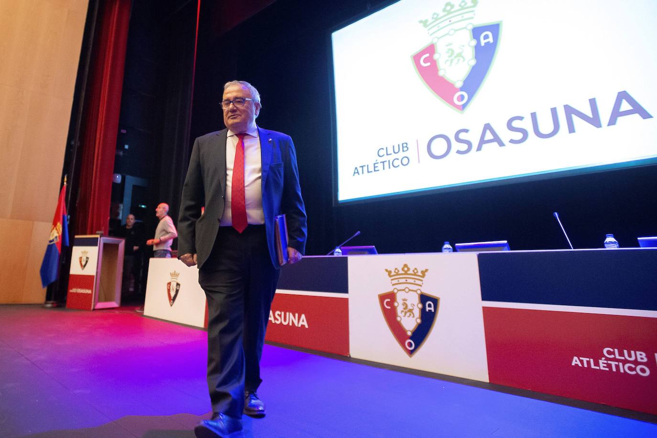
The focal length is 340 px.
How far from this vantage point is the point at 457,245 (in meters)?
2.06

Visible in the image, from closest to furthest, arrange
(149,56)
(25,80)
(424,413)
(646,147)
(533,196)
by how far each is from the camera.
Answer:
(424,413)
(646,147)
(533,196)
(25,80)
(149,56)

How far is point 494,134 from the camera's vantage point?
2.45 metres

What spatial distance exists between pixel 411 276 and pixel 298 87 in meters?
3.30

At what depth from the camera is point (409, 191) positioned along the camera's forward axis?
110 inches

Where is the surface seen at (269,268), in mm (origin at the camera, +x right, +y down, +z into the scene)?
(-233, 199, 1367)

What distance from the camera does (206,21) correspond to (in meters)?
5.41

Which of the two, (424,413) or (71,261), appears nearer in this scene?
(424,413)

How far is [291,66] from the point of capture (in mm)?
4602

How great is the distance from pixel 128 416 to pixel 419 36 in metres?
3.16

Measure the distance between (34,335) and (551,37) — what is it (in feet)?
14.6

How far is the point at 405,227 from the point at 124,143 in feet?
17.0

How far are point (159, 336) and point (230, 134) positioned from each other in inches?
86.7

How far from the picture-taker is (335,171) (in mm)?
3430

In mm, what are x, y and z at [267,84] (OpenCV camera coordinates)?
(-875, -1909, 4898)

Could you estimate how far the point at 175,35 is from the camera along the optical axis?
654cm

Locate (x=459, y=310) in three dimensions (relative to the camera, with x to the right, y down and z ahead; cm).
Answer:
(70, 49, 183)

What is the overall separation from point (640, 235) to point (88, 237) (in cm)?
568

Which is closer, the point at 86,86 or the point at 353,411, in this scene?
the point at 353,411

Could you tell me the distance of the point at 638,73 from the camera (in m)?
1.98

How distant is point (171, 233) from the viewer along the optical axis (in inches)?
165

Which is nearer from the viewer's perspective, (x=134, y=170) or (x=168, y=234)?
(x=168, y=234)

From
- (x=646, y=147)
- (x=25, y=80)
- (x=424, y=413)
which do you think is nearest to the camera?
(x=424, y=413)
